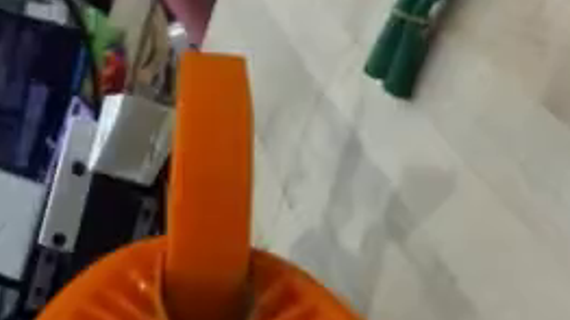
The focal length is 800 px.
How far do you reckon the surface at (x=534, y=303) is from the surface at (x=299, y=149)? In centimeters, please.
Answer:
32.0 cm
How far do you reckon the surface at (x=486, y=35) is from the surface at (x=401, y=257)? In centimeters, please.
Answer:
12.5 cm
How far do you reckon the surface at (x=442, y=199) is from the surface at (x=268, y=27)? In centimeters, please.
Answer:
41.3 cm
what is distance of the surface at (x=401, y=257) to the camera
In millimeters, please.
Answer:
448 mm
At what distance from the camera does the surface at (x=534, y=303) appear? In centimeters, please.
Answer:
34.2 cm
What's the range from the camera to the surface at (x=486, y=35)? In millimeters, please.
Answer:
430 mm
